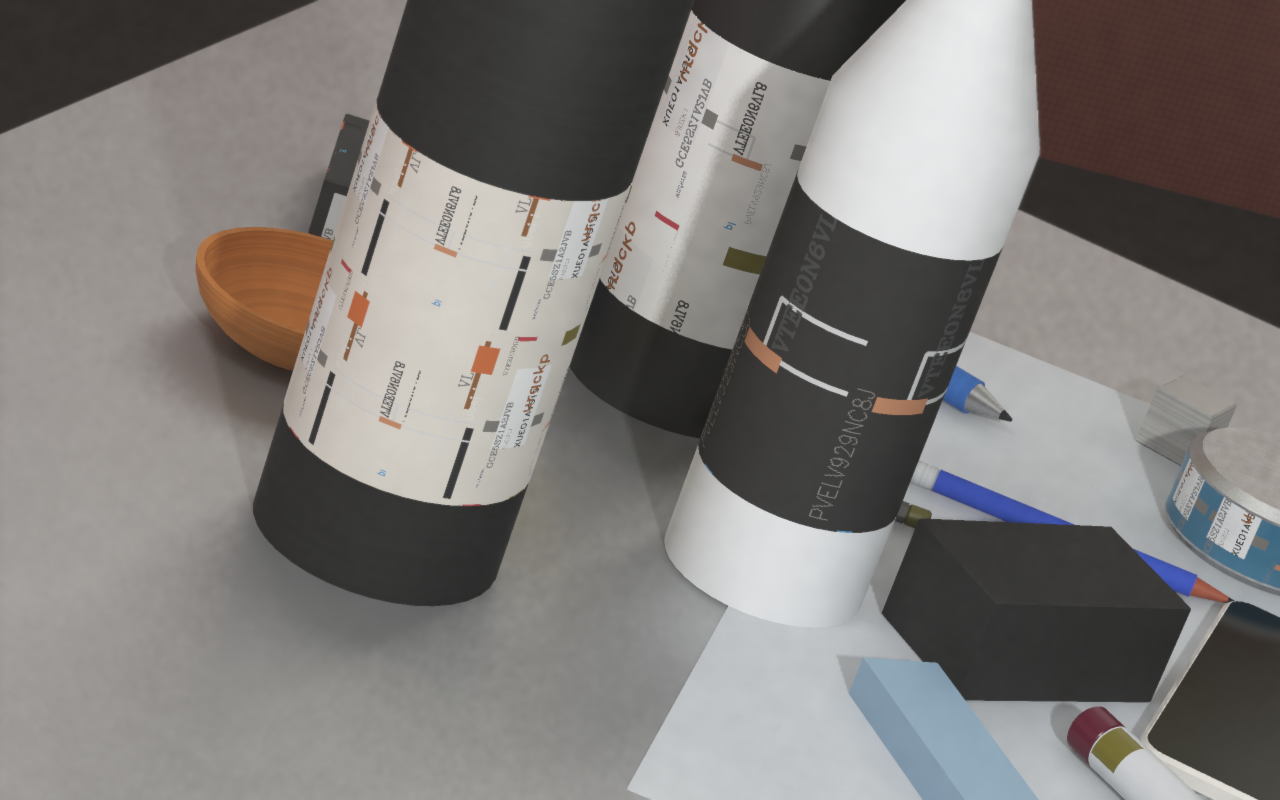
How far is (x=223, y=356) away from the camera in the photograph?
1.329 metres

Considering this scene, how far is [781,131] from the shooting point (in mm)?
1338

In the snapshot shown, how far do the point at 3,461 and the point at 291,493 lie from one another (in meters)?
0.098

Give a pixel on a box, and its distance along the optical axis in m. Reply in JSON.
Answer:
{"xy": [1035, 611], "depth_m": 1.262}

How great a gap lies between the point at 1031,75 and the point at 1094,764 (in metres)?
0.240

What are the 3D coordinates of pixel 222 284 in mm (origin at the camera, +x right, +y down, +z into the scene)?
(-158, -44, 1356)

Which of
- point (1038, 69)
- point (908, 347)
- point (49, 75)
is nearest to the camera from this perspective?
point (908, 347)

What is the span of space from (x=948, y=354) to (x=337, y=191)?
307 millimetres

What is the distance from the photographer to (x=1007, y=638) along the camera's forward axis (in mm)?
1263

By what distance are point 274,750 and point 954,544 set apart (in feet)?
0.958

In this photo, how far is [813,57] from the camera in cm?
132.6

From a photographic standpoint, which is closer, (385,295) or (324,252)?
(385,295)

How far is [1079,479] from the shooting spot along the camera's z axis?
1473 millimetres

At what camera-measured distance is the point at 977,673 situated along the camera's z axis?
1265mm

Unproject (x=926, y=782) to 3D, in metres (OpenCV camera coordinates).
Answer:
(0.095, 0.127, 1.198)

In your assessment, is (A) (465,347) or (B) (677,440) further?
(B) (677,440)

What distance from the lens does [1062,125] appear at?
4.642m

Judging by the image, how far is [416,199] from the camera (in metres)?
1.149
